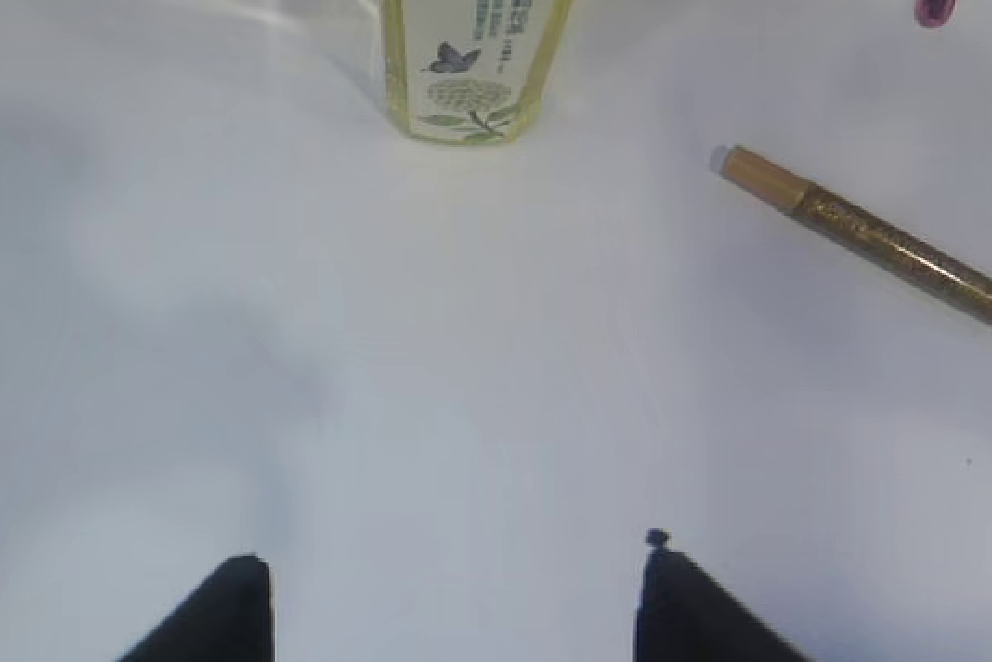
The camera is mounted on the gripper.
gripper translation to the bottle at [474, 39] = Right 8mm, up 69mm and forward 200mm
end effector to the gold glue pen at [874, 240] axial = 253mm
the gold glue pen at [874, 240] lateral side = Right
